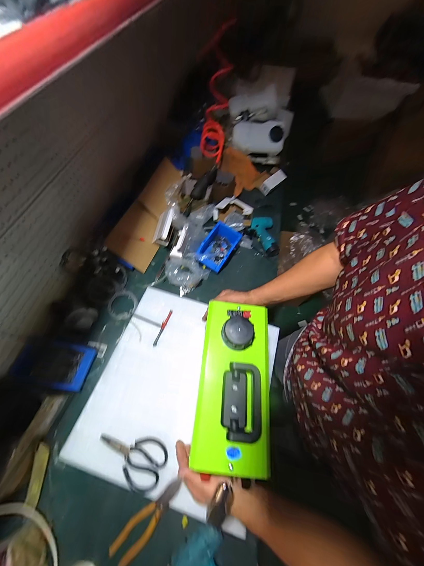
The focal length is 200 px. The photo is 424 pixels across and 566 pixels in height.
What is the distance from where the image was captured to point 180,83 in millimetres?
1053

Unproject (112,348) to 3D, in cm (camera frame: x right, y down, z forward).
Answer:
(-33.4, 21.8, 68.1)

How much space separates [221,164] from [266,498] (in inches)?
47.47

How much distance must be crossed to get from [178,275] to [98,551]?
2.414 feet

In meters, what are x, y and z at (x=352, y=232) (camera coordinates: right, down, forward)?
(0.247, -0.089, 0.358)

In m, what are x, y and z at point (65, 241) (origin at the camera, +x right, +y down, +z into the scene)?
(-0.472, -0.133, 0.656)

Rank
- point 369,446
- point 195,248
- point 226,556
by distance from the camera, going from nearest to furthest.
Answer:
point 369,446 < point 226,556 < point 195,248

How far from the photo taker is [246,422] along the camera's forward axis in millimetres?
364

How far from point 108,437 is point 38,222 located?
627mm

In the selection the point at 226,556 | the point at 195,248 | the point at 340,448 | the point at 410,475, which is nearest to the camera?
the point at 410,475

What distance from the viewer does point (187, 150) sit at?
1.10 meters

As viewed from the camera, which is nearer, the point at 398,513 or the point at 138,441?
the point at 398,513

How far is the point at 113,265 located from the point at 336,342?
28.64 inches

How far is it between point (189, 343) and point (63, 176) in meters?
0.62

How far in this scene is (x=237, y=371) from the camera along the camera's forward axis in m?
0.39

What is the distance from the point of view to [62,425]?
576mm

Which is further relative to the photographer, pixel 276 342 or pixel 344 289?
pixel 276 342

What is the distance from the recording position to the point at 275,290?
50.1 centimetres

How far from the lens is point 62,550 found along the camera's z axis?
0.47 meters

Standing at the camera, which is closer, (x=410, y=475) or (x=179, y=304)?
(x=410, y=475)

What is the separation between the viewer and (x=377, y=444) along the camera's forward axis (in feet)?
0.63

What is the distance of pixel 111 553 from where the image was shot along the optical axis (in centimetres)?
46.1

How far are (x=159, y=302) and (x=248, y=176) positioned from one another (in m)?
0.81
